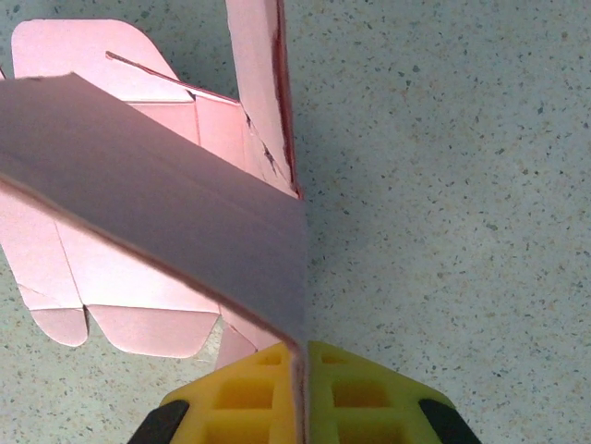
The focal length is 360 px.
Q1. Estimate depth: the point at [405, 211]. Round it. Answer in a sentence.
A1. The range from the camera to the point at [405, 211] is 9 inches.

Q2. Tell me which of the point at [213, 398] and the point at [312, 218] is more distant from the lens. Answer in a sentence.
A2. Between the point at [213, 398] and the point at [312, 218], the one lying at greater depth is the point at [312, 218].

Q3. Report the depth value at the point at [377, 166]. Round it. Answer in a sentence.
A3. The depth of the point at [377, 166] is 9 inches.

Q4. What is the distance between the camera and the point at [427, 338]? Round it. Answer in a sentence.
A4. In camera coordinates, the point at [427, 338] has a depth of 10 inches.

Q5. Taking depth into account, what's the distance between the point at [377, 166] and the point at [507, 97]? Round it. Answer in a sentence.
A5. The vector from the point at [377, 166] to the point at [507, 97] has a length of 3 inches.

Q6. What's the length of the vector from the point at [213, 398] to the point at [312, 218]? Round it. Answer in a sentence.
A6. The distance of the point at [213, 398] from the point at [312, 218] is about 7 inches.

